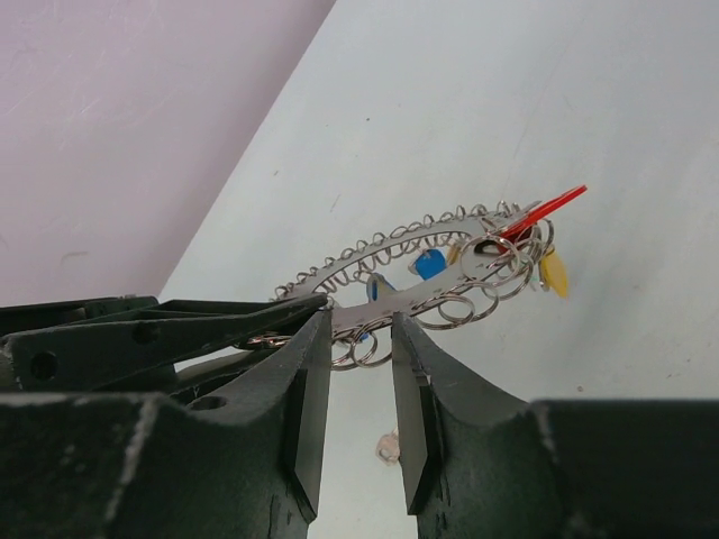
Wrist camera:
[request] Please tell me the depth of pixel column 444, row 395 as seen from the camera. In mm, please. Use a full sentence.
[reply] Pixel column 444, row 395 has a depth from the camera of 79 mm.
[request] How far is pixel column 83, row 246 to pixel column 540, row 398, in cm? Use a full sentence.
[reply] The direct distance between pixel column 83, row 246 and pixel column 540, row 398 works out to 62.6 cm.
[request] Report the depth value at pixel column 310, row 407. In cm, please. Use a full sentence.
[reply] Seen from the camera, pixel column 310, row 407 lies at a depth of 9.6 cm.
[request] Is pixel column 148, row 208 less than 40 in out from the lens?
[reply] Yes.
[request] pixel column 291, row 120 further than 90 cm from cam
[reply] No.
